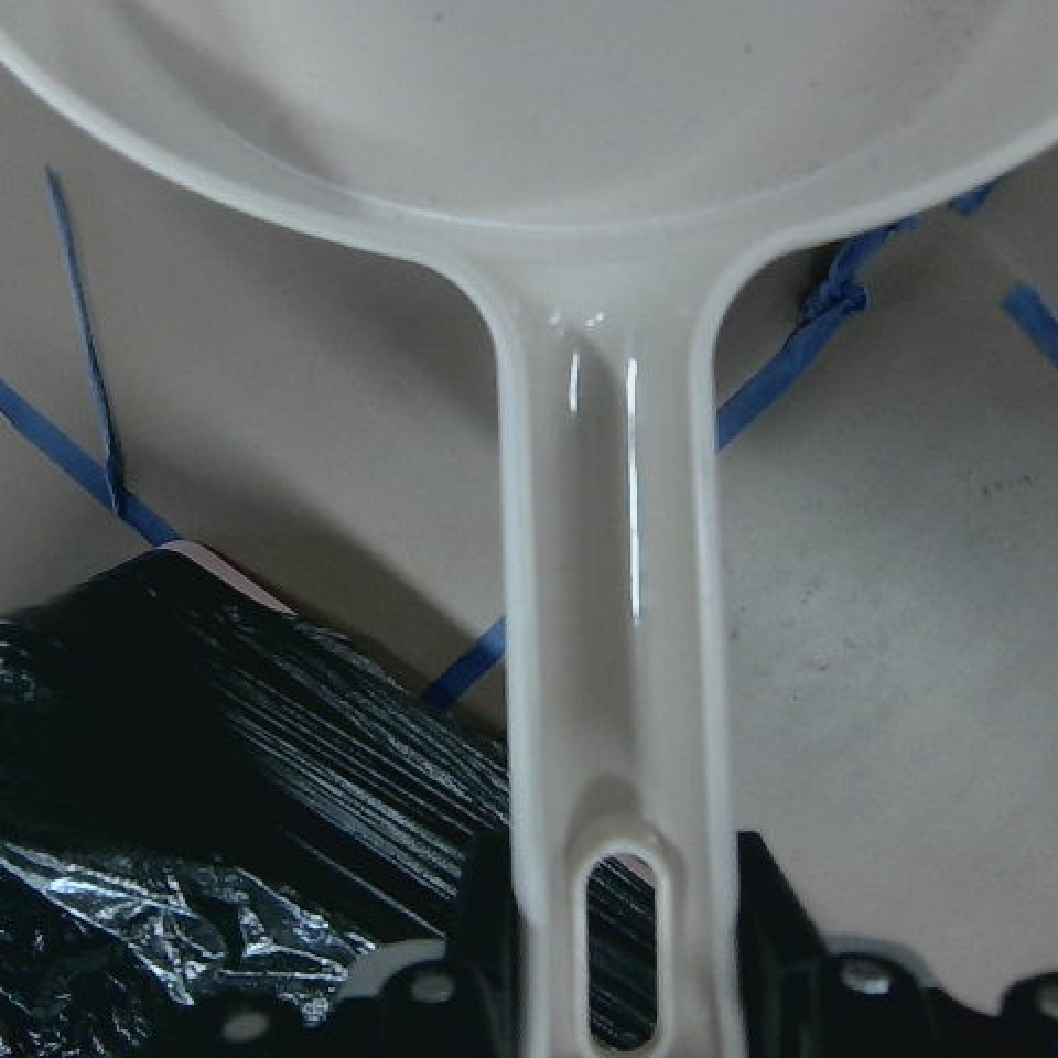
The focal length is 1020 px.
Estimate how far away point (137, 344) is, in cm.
31.5
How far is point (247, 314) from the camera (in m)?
0.311
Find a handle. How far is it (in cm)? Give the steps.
Pixel: (620, 750)
Edges: (509, 681), (720, 671)
Apparent size = sqrt((720 - 509)^2 + (681 - 671)^2) = 211 px
Real size ≈ 3.0 cm
Depth = focal length * real size / apparent size = 1020 * 3.0 / 211 = 14.5 cm
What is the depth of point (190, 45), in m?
0.186
